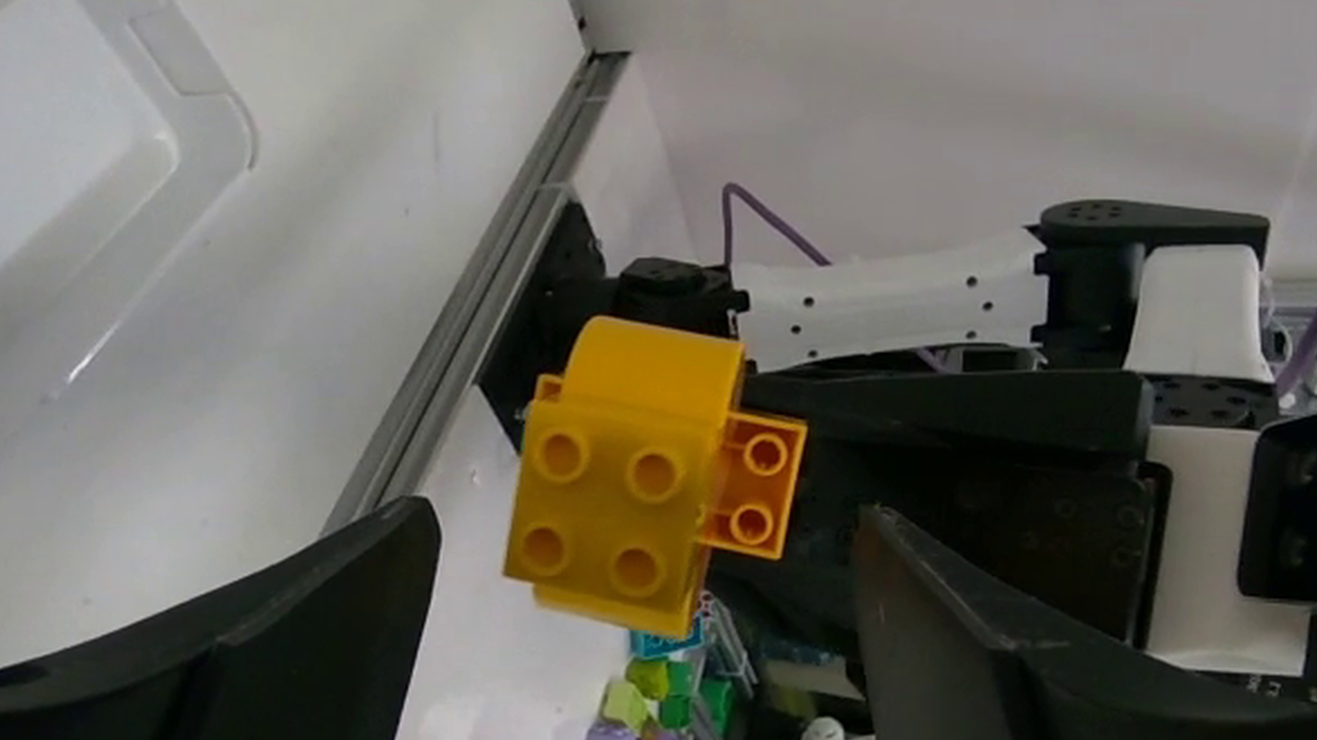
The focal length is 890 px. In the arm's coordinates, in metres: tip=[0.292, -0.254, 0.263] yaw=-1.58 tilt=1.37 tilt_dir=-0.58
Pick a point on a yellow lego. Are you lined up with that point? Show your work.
Yellow lego: at (647, 476)
Spot straight below the gripper: left of the image
Error right in the image ≈ 0.019 m
Error up in the image ≈ 0.008 m
Image right, in the arm's axes = (cos(yaw), sin(yaw)) = (cos(-1.58), sin(-1.58)) = (-0.009, -1.000)
Image up, in the arm's axes = (-sin(yaw), cos(yaw)) = (1.000, -0.009)
Move = error right * image right + error up * image up = 0.019 * (-0.009, -1.000) + 0.008 * (1.000, -0.009) = (0.008, -0.019) m
Goal = tip + move = (0.292, -0.254) + (0.008, -0.019) = (0.300, -0.273) m
Length of the move = sqrt(0.008^2 + (-0.019)^2) = 0.021 m
Lined up (within 0.02 m)? 0.021 >= 0.02, so no
